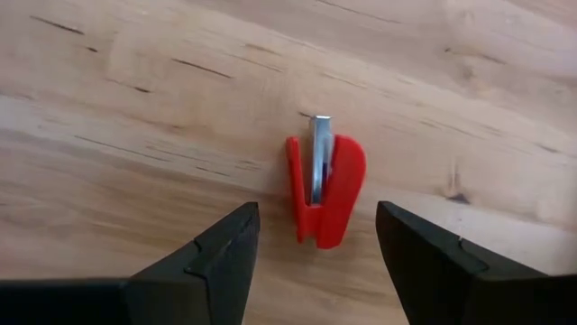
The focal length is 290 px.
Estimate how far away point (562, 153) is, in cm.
13.7
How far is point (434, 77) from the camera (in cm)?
12.1
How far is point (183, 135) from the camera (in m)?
0.10
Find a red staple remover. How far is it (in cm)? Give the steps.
Pixel: (339, 162)
Edge pixels: (321, 116), (336, 245)
Apparent size = √((336 − 321)² + (245 − 116)²) = 130 px
Real size ≈ 4.7 cm
Distance from the camera = focal length × real size ÷ apparent size = 290 × 4.7 ÷ 130 = 10.5 cm
